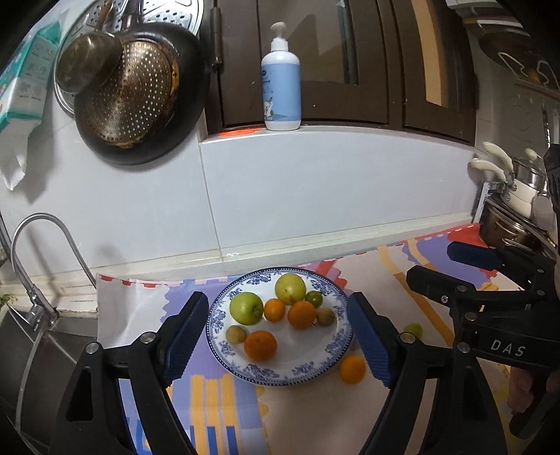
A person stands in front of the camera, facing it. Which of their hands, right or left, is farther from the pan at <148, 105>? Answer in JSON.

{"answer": "left"}

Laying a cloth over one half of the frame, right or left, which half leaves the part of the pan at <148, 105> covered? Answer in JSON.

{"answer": "left"}

